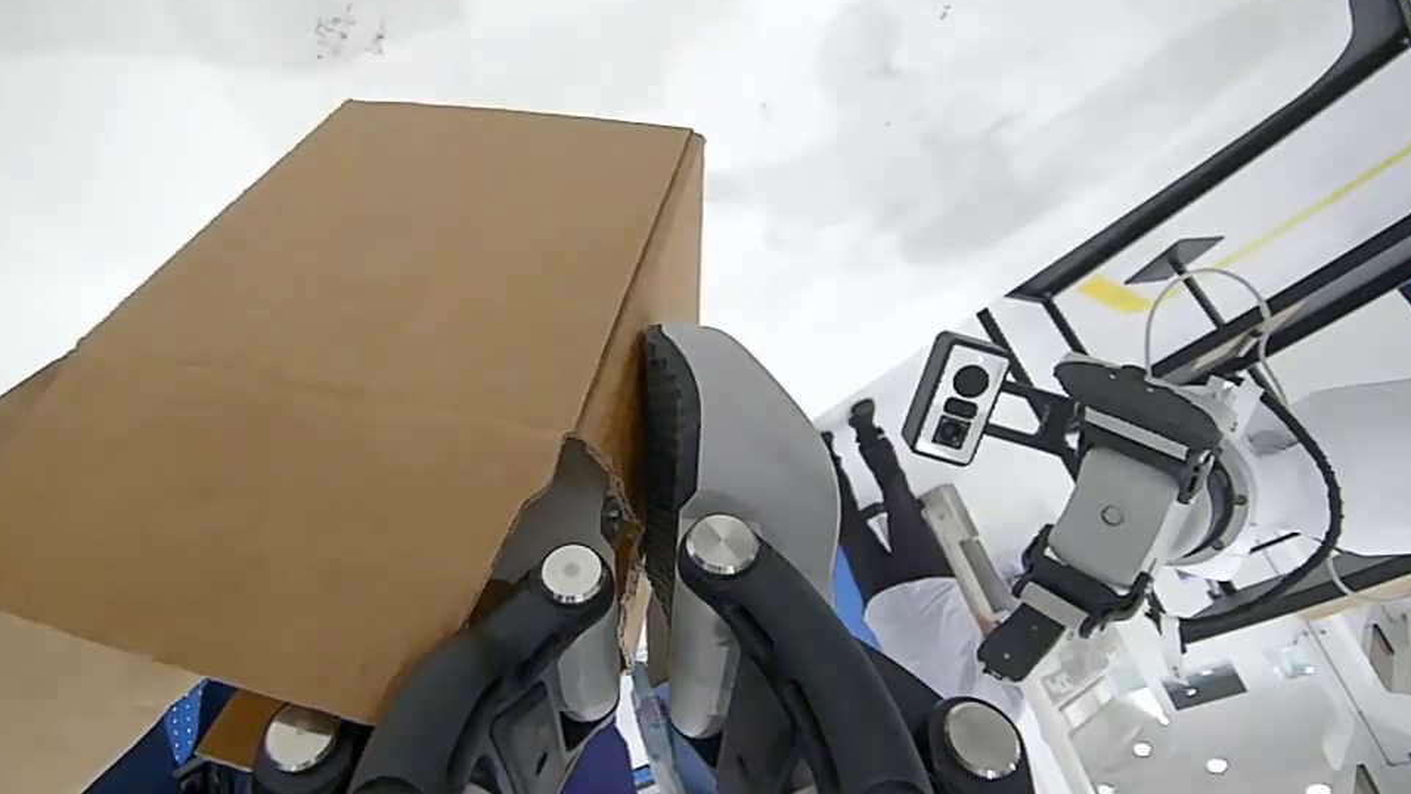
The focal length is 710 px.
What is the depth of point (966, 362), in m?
0.35
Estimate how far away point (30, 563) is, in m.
0.09
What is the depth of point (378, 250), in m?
0.12
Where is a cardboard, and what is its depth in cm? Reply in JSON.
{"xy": [269, 481], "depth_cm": 9.1}
